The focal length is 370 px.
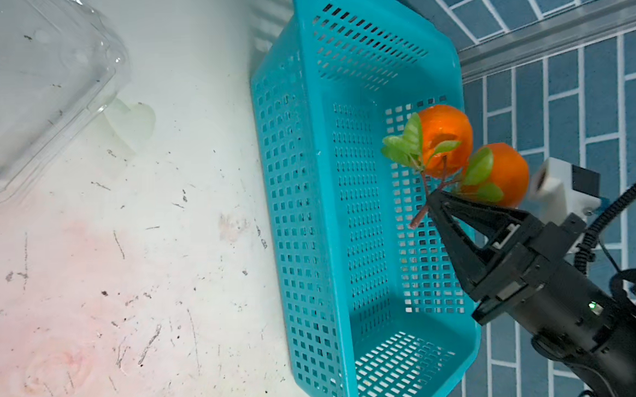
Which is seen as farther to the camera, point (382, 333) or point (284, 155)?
point (382, 333)

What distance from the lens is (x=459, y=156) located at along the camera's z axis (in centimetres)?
33.5

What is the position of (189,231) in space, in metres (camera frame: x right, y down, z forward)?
(-0.099, 0.027, 0.298)

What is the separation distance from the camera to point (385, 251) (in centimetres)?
47.7

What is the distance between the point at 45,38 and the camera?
9.83 inches

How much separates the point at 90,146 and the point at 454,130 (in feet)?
0.92

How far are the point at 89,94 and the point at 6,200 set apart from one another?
0.258ft

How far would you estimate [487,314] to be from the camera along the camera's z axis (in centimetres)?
24.2

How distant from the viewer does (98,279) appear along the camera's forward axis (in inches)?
9.86

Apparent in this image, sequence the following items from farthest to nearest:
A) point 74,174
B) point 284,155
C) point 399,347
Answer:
point 399,347 > point 284,155 > point 74,174

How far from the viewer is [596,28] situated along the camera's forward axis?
445 millimetres

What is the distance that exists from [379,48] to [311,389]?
0.31m

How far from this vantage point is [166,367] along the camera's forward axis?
0.27 m

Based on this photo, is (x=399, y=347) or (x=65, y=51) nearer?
(x=65, y=51)

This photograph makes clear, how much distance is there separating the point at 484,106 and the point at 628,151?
0.20 metres

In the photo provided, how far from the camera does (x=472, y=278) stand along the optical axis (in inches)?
9.02

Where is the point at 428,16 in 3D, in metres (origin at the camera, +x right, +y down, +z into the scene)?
(0.142, -0.211, 0.479)

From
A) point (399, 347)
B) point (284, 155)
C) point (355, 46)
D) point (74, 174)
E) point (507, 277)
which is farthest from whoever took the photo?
point (399, 347)

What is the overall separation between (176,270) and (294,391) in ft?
0.55

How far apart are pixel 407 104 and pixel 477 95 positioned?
0.17 metres

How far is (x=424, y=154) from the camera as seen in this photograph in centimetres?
33.4

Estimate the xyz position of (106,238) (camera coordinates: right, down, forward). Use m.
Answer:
(-0.139, 0.027, 0.257)

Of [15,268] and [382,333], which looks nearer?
[15,268]
